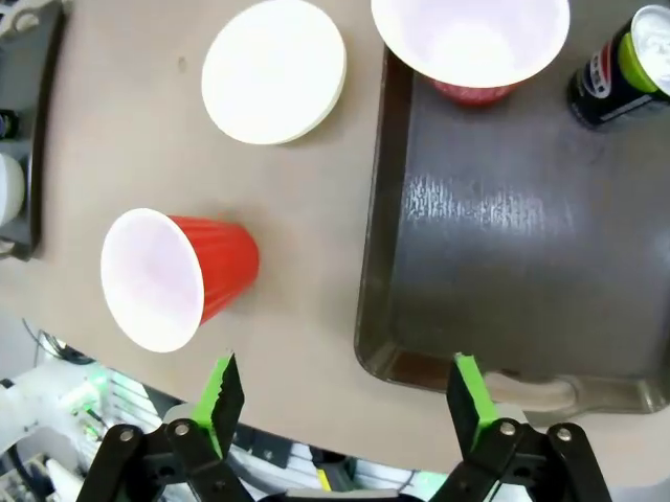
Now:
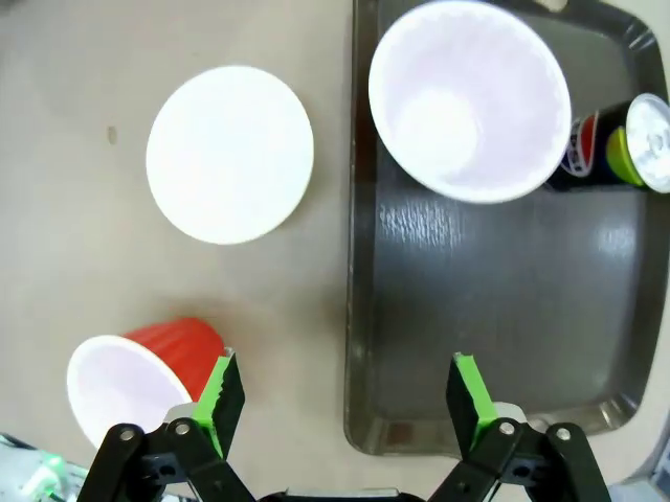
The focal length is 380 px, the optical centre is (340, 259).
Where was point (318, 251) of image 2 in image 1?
[351, 165]
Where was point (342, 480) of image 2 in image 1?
[351, 408]
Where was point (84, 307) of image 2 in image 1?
hidden
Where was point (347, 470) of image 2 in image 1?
[356, 397]
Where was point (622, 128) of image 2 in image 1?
[627, 34]
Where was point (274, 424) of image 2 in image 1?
[294, 335]
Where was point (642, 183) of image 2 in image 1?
[656, 89]
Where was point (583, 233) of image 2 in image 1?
[623, 178]
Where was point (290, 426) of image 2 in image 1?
[308, 339]
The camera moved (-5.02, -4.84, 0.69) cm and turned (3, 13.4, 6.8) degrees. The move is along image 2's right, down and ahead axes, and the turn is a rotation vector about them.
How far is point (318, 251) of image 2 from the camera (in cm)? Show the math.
In image 1: (351, 165)
Lens distortion: small
Corrected for the turn = (351, 165) rotated by (-3, -13.4, -6.8) degrees = (251, 189)
Parallax in x = 251 − 318 = -67 px
Pixels from centre = 251 − 340 = -89 px
Depth = (focal length × move right − pixels from centre × move ahead) / parallax = (380 × (-5.02) − (-89) × 0.69) / (-67) = (-1907.6 − (-61.41)) / (-67) = -1846.19 / (-67) = 27.6 cm
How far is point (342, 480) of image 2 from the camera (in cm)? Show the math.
In image 1: (351, 408)
Lens distortion: too large to triangulate
Depth ≈ 30.9 cm
